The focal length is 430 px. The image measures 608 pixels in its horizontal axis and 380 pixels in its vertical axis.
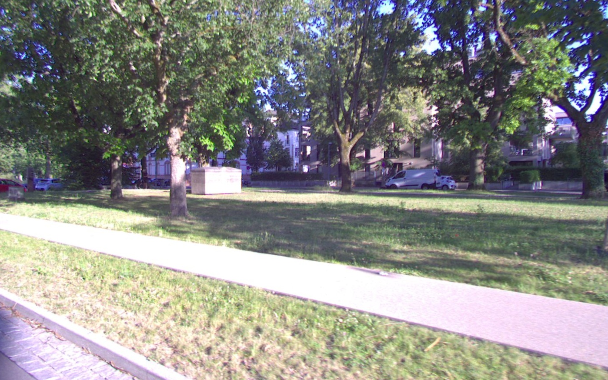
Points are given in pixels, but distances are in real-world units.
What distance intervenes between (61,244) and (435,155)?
153 ft

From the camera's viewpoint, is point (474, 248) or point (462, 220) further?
point (462, 220)

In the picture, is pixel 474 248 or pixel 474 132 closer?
pixel 474 248

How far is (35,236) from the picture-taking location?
9717mm

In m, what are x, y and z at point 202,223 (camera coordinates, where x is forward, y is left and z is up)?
(10.92, 2.58, -0.82)

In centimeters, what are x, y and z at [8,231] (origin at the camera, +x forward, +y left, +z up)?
(1048, 744, -102)

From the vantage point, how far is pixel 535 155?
5057 centimetres

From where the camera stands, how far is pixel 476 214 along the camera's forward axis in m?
13.0

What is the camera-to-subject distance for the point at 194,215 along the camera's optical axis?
42.2 feet

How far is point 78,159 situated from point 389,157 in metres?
37.1

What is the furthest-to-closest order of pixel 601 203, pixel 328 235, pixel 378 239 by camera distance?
pixel 601 203, pixel 328 235, pixel 378 239

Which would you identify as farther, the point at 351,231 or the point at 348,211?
the point at 348,211

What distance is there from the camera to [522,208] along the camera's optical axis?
575 inches

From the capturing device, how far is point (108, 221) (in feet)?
39.3

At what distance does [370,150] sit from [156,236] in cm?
5073

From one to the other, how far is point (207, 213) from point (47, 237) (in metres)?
5.87

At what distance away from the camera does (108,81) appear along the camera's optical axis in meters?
11.4

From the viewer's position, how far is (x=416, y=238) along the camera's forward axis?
7.93m

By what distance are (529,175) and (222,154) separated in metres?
28.4

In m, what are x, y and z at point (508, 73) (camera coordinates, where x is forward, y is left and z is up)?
(32.28, -14.77, 8.26)

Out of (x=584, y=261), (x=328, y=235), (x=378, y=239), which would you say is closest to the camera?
(x=584, y=261)

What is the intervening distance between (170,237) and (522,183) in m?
40.0

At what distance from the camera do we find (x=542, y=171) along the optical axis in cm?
4724
